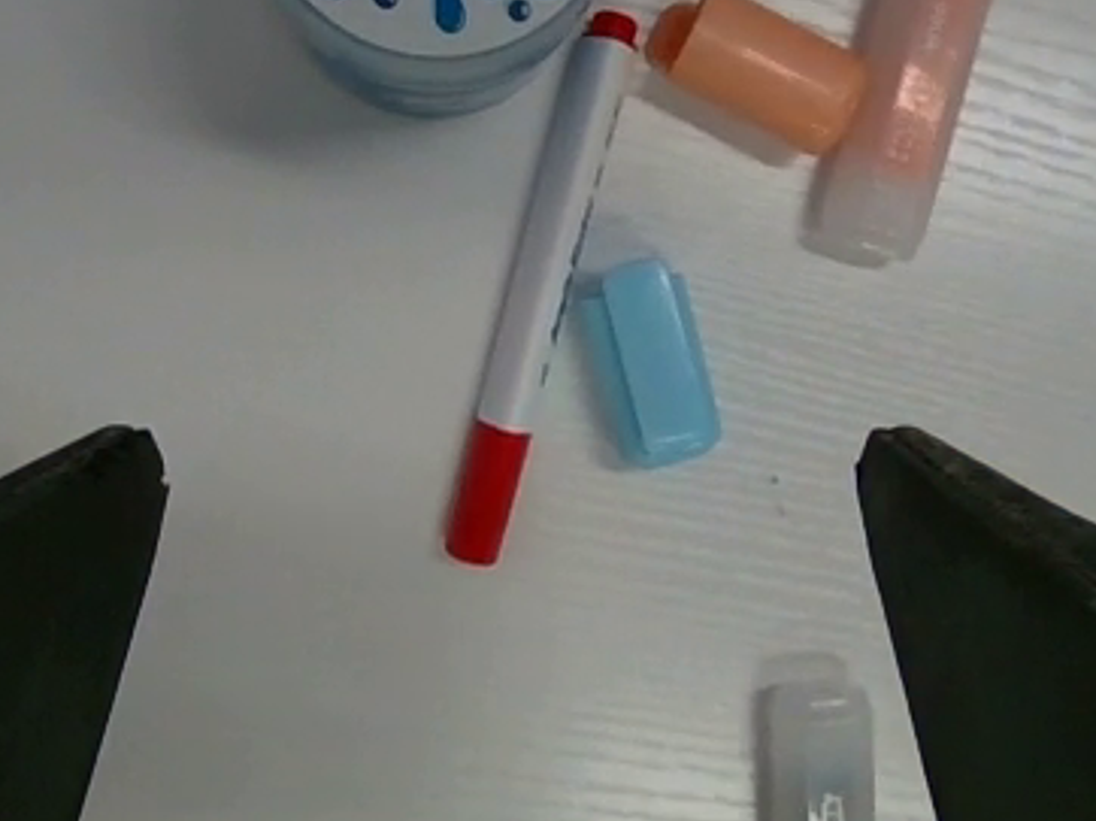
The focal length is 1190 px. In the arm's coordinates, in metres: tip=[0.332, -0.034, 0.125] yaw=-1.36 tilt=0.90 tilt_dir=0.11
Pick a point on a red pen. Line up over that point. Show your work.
Red pen: at (540, 289)
Spot straight below the gripper: (464, 398)
Offset right in the picture: about 0.016 m
Offset up in the picture: about 0.023 m
Picture right, in the arm's axes = (cos(yaw), sin(yaw)) = (cos(-1.36), sin(-1.36)) = (0.209, -0.978)
Picture up, in the arm's axes = (-sin(yaw), cos(yaw)) = (0.978, 0.209)
Move = offset right * picture right + offset up * picture up = 0.016 * (0.209, -0.978) + 0.023 * (0.978, 0.209) = (0.026, -0.011) m
Target = tip + move = (0.332, -0.034) + (0.026, -0.011) = (0.358, -0.045) m
Distance to move = sqrt(0.026^2 + (-0.011)^2) = 0.028 m
Already lined up (within 0.02 m)? 0.028 >= 0.02, so no
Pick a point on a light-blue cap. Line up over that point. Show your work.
Light-blue cap: at (646, 358)
Spot straight below the gripper: (464, 398)
Offset right in the picture: about 0.038 m
Offset up in the picture: about 0.008 m
Picture right, in the arm's axes = (cos(yaw), sin(yaw)) = (cos(-1.36), sin(-1.36)) = (0.209, -0.978)
Picture up, in the arm's axes = (-sin(yaw), cos(yaw)) = (0.978, 0.209)
Move = offset right * picture right + offset up * picture up = 0.038 * (0.209, -0.978) + 0.008 * (0.978, 0.209) = (0.016, -0.035) m
Target = tip + move = (0.332, -0.034) + (0.016, -0.035) = (0.348, -0.069) m
Distance to move = sqrt(0.016^2 + (-0.035)^2) = 0.038 m
Already lined up (within 0.02 m)? 0.038 >= 0.02, so no
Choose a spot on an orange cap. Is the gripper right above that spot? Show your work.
Orange cap: at (758, 71)
Spot straight below the gripper: (464, 398)
Offset right in the picture: about 0.060 m
Offset up in the picture: about 0.068 m
Picture right, in the arm's axes = (cos(yaw), sin(yaw)) = (cos(-1.36), sin(-1.36)) = (0.209, -0.978)
Picture up, in the arm's axes = (-sin(yaw), cos(yaw)) = (0.978, 0.209)
Move = offset right * picture right + offset up * picture up = 0.060 * (0.209, -0.978) + 0.068 * (0.978, 0.209) = (0.079, -0.044) m
Target = tip + move = (0.332, -0.034) + (0.079, -0.044) = (0.411, -0.078) m
Distance to move = sqrt(0.079^2 + (-0.044)^2) = 0.090 m
Lined up (within 0.02 m)? 0.090 >= 0.02, so no
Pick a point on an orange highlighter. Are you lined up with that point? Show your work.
Orange highlighter: at (909, 31)
Spot straight below the gripper: (464, 398)
Offset right in the picture: about 0.094 m
Offset up in the picture: about 0.078 m
Picture right, in the arm's axes = (cos(yaw), sin(yaw)) = (cos(-1.36), sin(-1.36)) = (0.209, -0.978)
Picture up, in the arm's axes = (-sin(yaw), cos(yaw)) = (0.978, 0.209)
Move = offset right * picture right + offset up * picture up = 0.094 * (0.209, -0.978) + 0.078 * (0.978, 0.209) = (0.096, -0.076) m
Target = tip + move = (0.332, -0.034) + (0.096, -0.076) = (0.428, -0.110) m
Distance to move = sqrt(0.096^2 + (-0.076)^2) = 0.122 m
Lined up (within 0.02 m)? 0.122 >= 0.02, so no
